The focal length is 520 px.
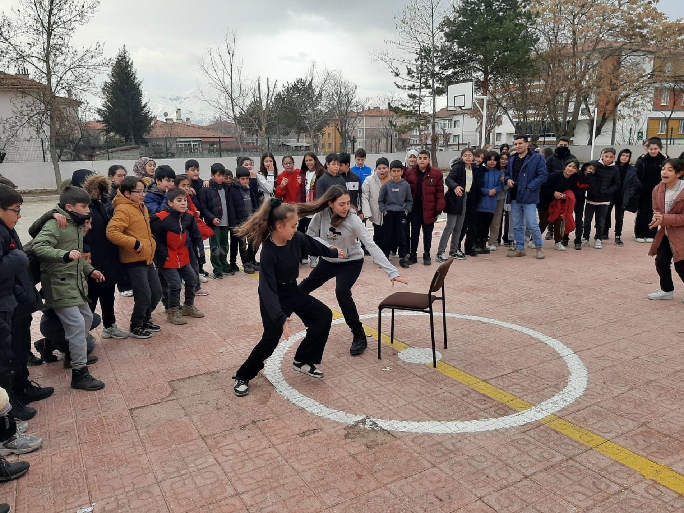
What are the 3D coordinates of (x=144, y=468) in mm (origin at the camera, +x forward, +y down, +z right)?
(3385, 1383, -1289)

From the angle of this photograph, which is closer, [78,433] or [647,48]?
[78,433]

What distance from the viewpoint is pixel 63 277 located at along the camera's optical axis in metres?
4.45

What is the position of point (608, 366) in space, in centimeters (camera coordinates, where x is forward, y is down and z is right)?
(486, 103, 250)

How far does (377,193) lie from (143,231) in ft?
15.3

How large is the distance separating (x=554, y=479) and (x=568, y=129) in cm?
3805

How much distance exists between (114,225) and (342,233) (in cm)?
242

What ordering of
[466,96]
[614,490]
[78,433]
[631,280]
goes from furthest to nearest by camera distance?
[466,96] → [631,280] → [78,433] → [614,490]

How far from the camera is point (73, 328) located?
14.7ft

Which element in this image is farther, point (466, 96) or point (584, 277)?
point (466, 96)

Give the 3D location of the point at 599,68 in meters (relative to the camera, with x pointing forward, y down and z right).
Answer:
(34.03, -12.37, 16.90)

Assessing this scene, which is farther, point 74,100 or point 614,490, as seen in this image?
point 74,100

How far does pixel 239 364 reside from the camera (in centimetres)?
505

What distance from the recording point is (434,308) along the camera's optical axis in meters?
6.80

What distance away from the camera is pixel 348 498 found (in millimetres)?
3043

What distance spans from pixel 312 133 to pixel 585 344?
36.6 m

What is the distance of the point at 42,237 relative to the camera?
4.37 metres

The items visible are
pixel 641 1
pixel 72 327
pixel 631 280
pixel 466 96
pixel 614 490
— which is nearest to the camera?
pixel 614 490

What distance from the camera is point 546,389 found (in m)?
4.42

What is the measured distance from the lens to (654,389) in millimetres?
4383

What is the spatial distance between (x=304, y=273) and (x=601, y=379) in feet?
17.4

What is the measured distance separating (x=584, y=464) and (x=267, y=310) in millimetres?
2502

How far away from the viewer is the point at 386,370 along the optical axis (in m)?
4.84
